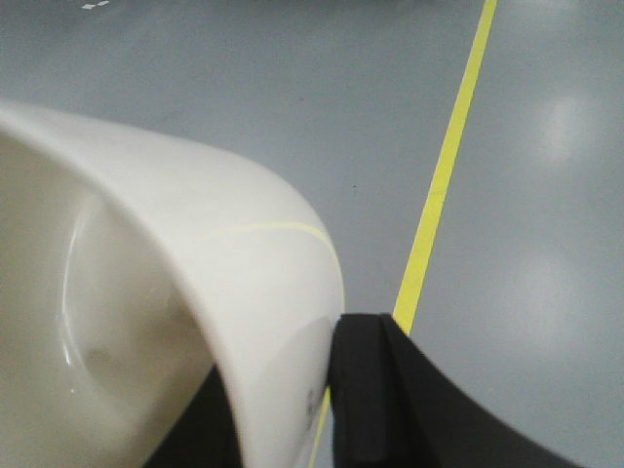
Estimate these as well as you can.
Query: Who's farther from the camera here, pixel (91, 147) or pixel (449, 181)?
Result: pixel (449, 181)
Query: Say whether pixel (605, 317) sits closer to the lens than pixel (70, 239) does.
Result: no
Query: How far does pixel (90, 132) lie from the point of view of this shot (cm)?
Result: 9
Query: What distance is pixel (452, 427) from the camera at (cm)?
Result: 7
